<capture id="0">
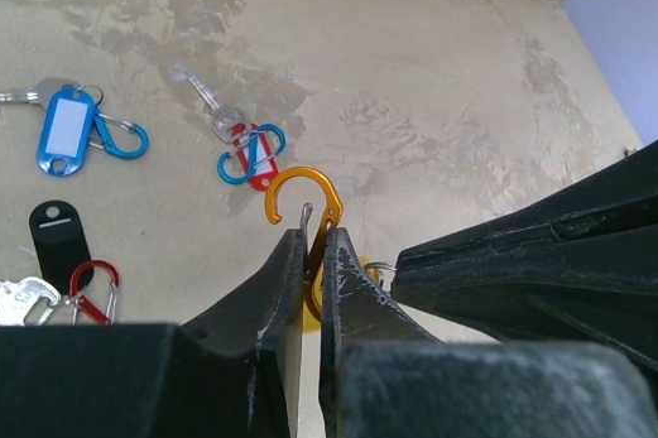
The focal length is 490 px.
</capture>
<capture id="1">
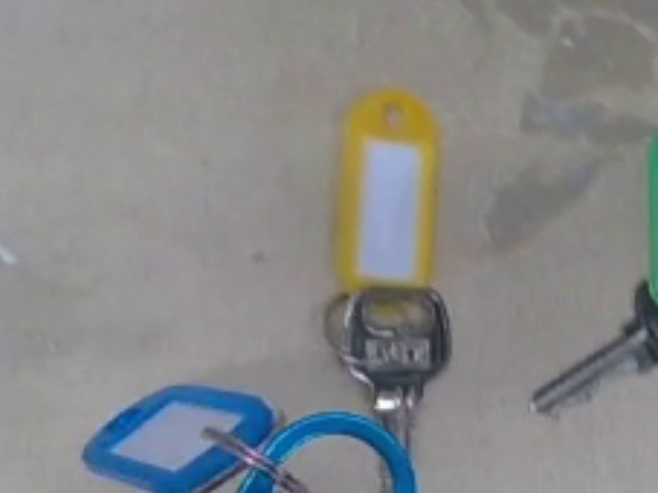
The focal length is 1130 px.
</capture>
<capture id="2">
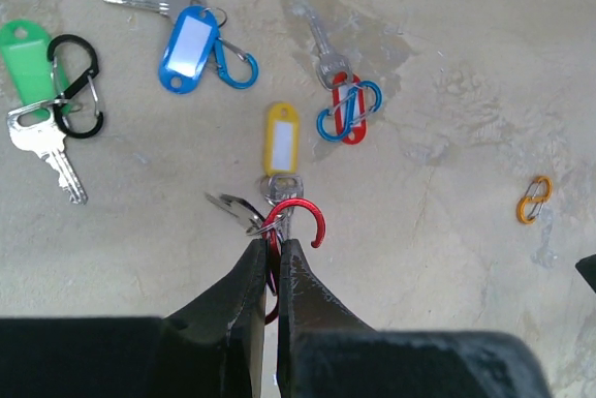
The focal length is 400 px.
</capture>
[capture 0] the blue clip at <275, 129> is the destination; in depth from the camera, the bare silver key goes farther
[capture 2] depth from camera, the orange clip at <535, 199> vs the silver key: farther
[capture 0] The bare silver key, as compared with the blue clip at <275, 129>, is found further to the left in the image.
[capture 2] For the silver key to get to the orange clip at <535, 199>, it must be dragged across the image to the right.
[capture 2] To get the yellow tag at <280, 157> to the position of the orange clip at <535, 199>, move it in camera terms 22 cm to the right, 3 cm down and 11 cm forward.
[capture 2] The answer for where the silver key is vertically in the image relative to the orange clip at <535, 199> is up.
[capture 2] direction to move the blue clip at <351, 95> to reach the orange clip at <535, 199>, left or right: right
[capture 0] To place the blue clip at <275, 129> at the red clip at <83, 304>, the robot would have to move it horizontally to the left in the image.
